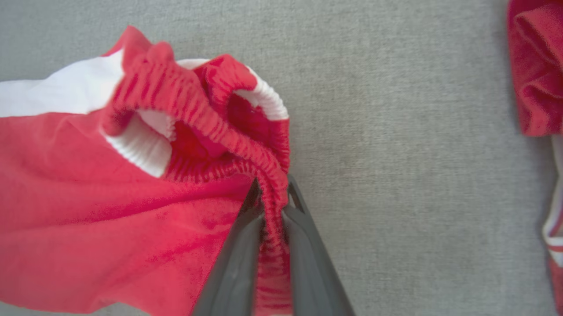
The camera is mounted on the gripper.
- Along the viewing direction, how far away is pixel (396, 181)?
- 4.3 inches.
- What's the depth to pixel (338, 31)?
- The camera is 4.7 inches from pixel (338, 31).
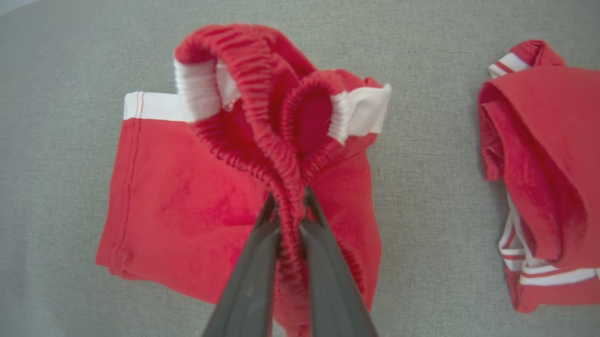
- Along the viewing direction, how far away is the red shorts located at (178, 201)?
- 7.0 inches.
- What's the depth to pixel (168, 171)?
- The camera is 7.4 inches from pixel (168, 171).
